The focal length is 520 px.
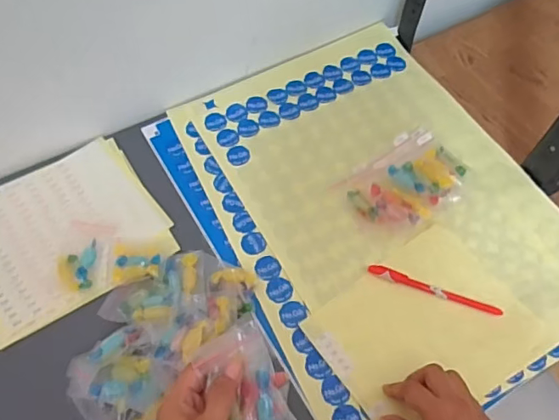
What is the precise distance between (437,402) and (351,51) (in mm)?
469

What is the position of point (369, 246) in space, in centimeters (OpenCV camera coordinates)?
(10.0, 4.0, 57.6)

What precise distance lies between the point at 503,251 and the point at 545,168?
11.2cm

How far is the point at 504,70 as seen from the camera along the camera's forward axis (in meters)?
0.74

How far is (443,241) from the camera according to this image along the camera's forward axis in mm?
569

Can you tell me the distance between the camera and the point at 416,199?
0.57m

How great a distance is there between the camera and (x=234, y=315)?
523mm

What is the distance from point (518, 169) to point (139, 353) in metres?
0.48

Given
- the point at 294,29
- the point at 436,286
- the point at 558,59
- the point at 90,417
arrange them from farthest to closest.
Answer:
the point at 558,59 > the point at 294,29 > the point at 436,286 > the point at 90,417

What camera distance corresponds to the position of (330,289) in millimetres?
545

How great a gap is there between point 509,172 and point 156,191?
0.42 m

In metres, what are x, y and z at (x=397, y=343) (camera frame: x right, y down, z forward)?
(0.119, 0.134, 0.522)

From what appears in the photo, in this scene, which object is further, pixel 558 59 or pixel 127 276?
pixel 558 59

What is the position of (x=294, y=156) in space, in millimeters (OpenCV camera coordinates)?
(18, -65, 631)

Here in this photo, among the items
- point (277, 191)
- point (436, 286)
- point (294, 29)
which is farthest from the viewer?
point (294, 29)

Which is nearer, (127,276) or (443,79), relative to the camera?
(127,276)

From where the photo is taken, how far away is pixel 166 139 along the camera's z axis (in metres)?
0.64

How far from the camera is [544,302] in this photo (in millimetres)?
541

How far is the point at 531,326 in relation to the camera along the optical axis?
0.53m

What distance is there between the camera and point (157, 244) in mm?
568

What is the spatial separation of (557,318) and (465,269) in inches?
3.97

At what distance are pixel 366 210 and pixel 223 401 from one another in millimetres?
281

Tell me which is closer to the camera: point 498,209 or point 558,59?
point 498,209
